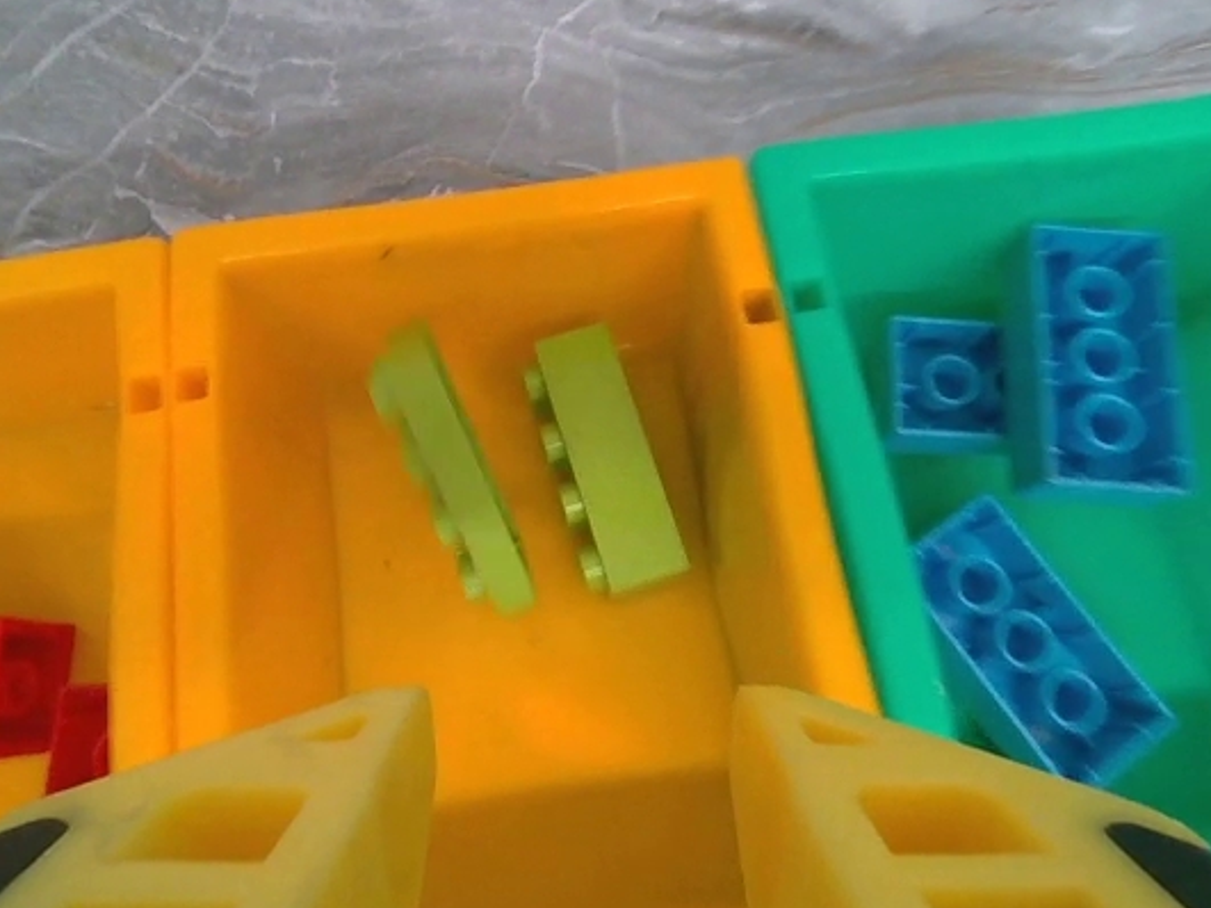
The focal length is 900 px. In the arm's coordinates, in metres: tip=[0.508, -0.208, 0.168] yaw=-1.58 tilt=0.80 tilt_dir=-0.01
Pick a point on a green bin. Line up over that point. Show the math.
Green bin: pixel (899, 217)
Going straight down, the gripper lands at: (578, 733)
Offset right in the image ≈ 0.072 m
Offset up in the image ≈ 0.108 m
Image right, in the arm's axes = (cos(yaw), sin(yaw)) = (cos(-1.58), sin(-1.58)) = (-0.009, -1.000)
Image up, in the arm's axes = (-sin(yaw), cos(yaw)) = (1.000, -0.009)
Move = offset right × image right + offset up × image up = 0.072 × (-0.009, -1.000) + 0.108 × (1.000, -0.009) = (0.107, -0.073) m
New position = tip + move = (0.508, -0.208) + (0.107, -0.073) = (0.615, -0.281) m
Length of the move = √(0.107² + (-0.073)²) = 0.130 m
Lined up before moving (within 0.02 m)? 0.130 ≥ 0.02, so no
